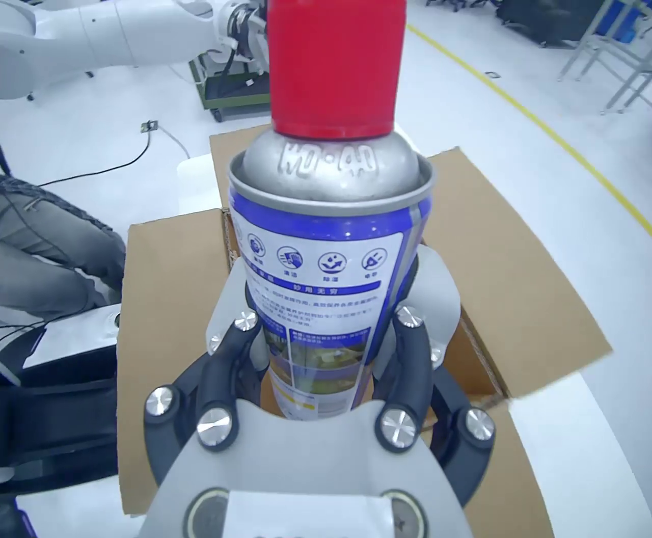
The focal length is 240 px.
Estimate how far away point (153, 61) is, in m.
0.34
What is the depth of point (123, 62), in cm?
33.1
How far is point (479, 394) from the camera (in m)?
0.25
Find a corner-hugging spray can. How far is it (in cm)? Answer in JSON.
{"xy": [329, 196], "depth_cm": 5.7}
